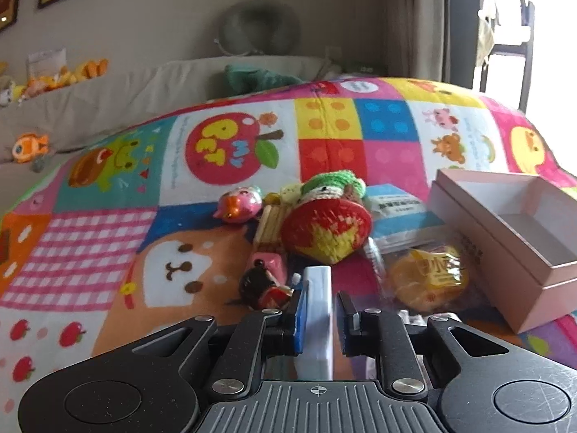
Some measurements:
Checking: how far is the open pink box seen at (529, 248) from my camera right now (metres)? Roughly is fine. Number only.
0.19
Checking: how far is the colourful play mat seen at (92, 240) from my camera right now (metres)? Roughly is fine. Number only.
0.31
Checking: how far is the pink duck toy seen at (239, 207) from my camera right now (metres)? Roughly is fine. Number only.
0.31
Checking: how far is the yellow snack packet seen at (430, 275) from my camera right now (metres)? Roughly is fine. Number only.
0.22
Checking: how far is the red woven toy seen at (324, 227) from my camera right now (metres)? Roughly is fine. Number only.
0.24
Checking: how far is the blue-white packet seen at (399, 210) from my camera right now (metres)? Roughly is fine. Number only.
0.29
